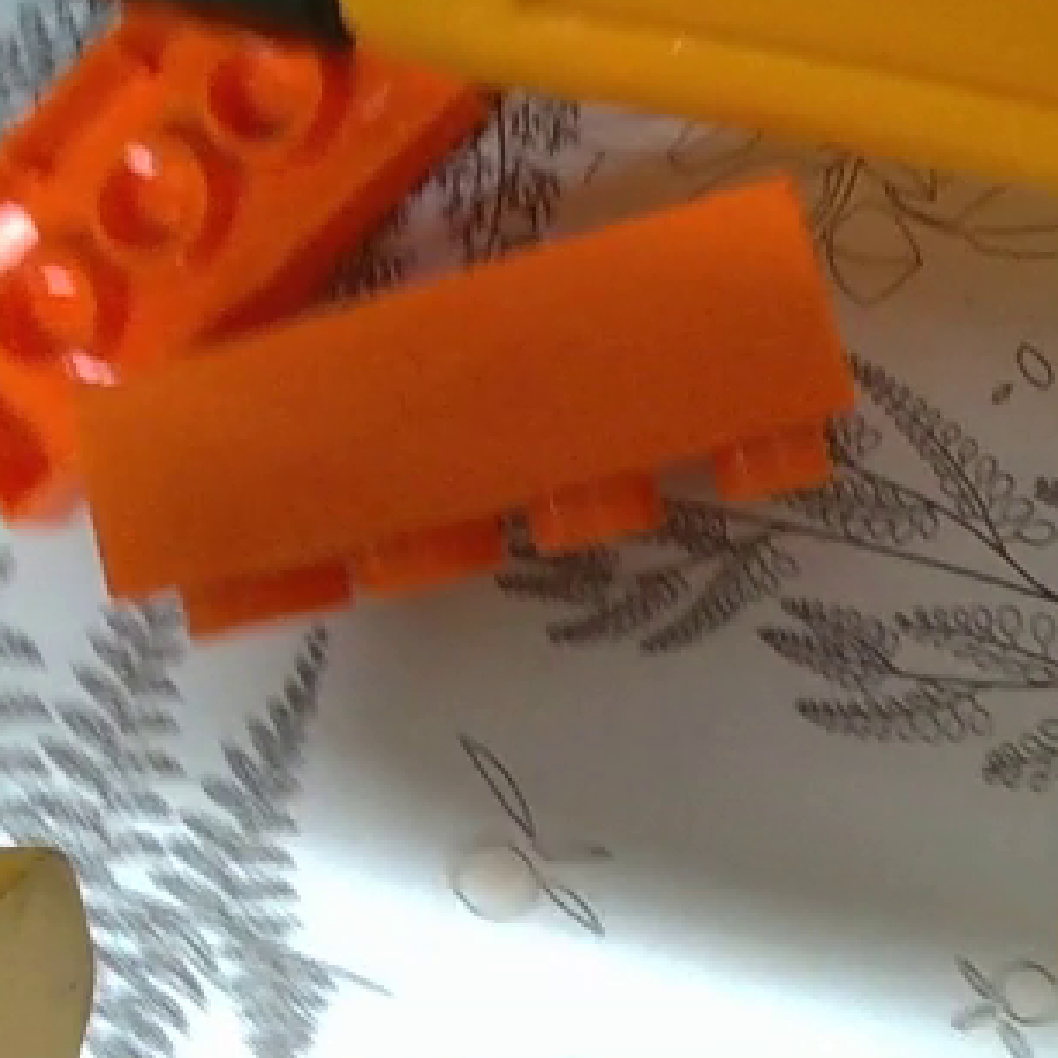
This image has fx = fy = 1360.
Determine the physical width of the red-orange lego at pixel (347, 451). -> 25 mm
